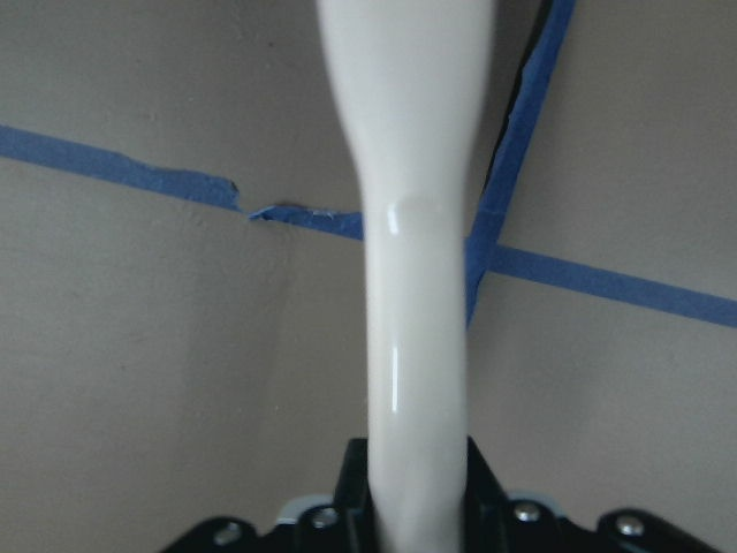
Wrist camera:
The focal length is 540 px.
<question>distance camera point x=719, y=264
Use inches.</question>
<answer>7.3</answer>
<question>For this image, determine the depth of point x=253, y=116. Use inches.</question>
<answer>6.6</answer>
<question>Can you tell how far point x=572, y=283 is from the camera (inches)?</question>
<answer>7.3</answer>
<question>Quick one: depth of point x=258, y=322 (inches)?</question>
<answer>7.5</answer>
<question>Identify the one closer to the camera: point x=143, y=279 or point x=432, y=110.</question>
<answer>point x=432, y=110</answer>
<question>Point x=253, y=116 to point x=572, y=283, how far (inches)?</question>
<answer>4.8</answer>
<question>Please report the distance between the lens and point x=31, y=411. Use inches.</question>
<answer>8.0</answer>
